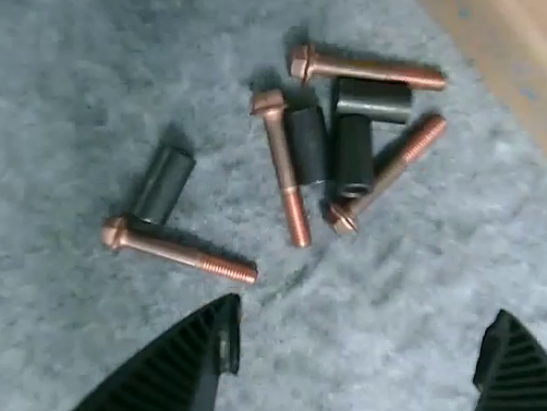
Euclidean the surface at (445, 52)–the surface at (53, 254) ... 212 mm
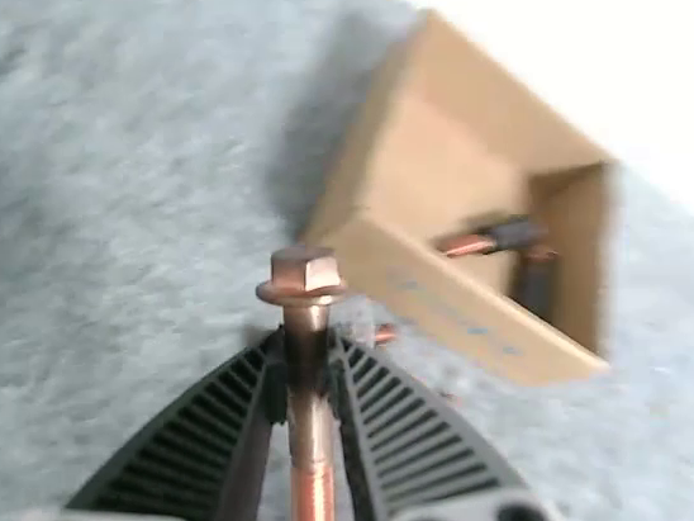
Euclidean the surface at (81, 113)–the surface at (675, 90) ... 388 mm
